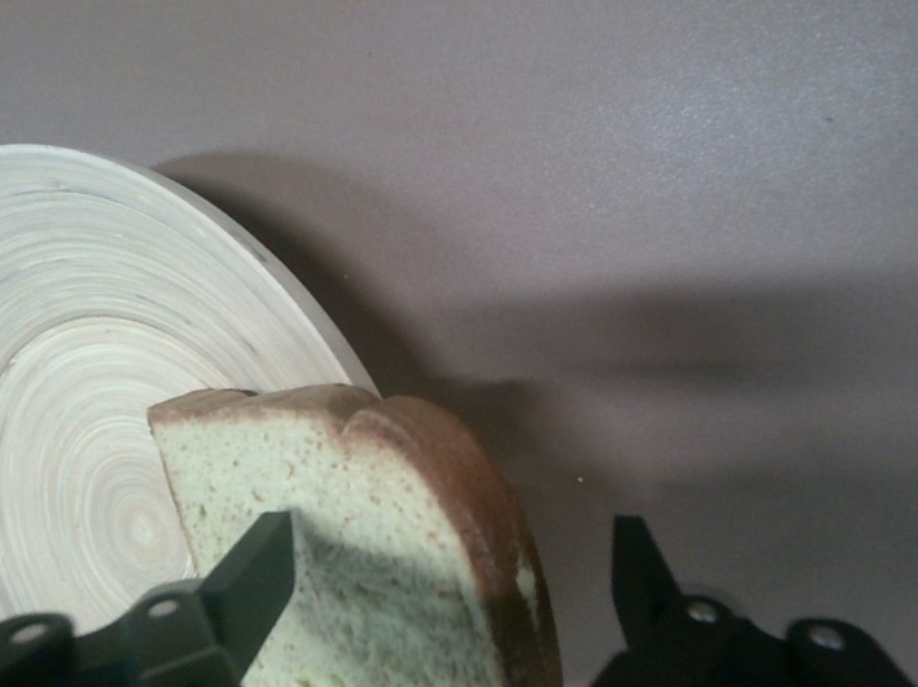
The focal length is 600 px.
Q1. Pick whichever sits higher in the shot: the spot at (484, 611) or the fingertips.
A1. The fingertips are higher in the shot.

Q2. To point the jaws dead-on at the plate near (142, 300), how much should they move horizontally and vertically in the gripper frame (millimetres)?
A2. It's 116 millimetres to the left and 60 millimetres up.

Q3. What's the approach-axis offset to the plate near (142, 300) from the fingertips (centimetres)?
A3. The plate near (142, 300): 5.7 centimetres.

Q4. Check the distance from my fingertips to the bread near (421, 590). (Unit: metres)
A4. Distance is 0.034 metres.

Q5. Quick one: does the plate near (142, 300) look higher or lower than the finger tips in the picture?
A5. The plate near (142, 300) is higher in the picture.

